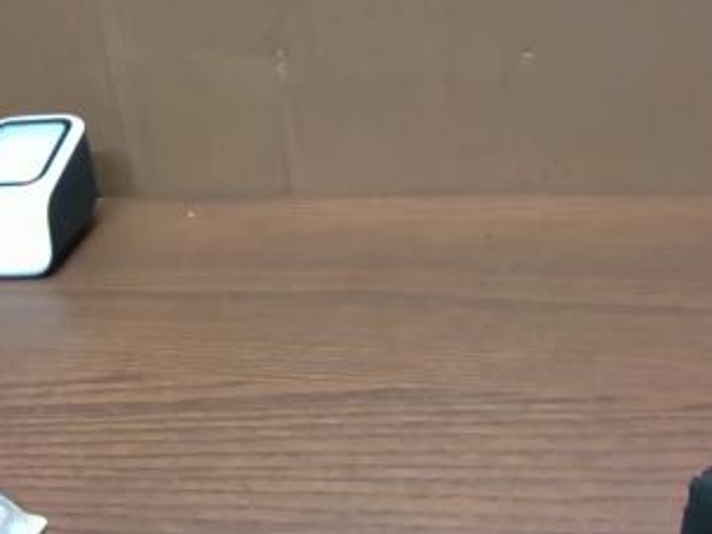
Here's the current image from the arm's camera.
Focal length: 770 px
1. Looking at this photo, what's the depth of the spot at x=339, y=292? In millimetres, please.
~509mm
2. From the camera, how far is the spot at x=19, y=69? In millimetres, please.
~649mm
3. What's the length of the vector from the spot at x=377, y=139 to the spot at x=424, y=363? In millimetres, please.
~252mm
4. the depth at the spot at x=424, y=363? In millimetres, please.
~433mm
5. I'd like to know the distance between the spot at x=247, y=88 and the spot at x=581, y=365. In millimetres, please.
~354mm
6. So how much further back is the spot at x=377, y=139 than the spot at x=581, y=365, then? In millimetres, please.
~206mm
